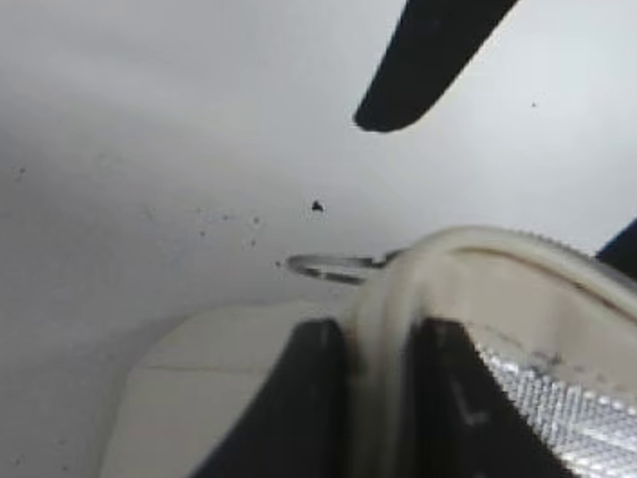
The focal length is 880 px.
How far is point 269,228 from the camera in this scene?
10.35 inches

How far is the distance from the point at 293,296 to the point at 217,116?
2.27 inches

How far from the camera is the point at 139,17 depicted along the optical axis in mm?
255

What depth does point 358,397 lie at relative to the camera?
0.108 metres

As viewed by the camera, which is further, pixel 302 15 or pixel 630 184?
pixel 630 184

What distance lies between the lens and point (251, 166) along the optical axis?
0.863ft

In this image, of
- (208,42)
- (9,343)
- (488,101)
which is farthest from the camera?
(488,101)

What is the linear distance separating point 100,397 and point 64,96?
8.1 centimetres

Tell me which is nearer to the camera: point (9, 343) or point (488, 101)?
point (9, 343)

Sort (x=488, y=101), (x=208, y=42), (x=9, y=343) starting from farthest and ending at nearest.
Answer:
(x=488, y=101)
(x=208, y=42)
(x=9, y=343)

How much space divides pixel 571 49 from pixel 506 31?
0.094 feet

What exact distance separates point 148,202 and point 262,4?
7.2 centimetres

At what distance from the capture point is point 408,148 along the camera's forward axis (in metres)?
0.285

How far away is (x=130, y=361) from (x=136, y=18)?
3.79 inches

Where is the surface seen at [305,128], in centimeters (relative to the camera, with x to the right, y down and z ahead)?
(-0.4, -3.4, 27.1)

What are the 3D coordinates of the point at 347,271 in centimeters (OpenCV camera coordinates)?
(0.9, 1.0, 27.2)

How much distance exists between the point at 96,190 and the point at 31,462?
70 millimetres

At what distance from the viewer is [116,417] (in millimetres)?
241

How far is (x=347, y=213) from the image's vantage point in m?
0.274

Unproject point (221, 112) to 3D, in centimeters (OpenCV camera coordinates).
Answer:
(-2.9, -3.7, 26.1)

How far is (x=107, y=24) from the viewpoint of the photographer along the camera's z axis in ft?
0.822

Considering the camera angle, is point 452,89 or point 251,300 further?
point 452,89

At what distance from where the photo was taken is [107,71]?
0.817 feet
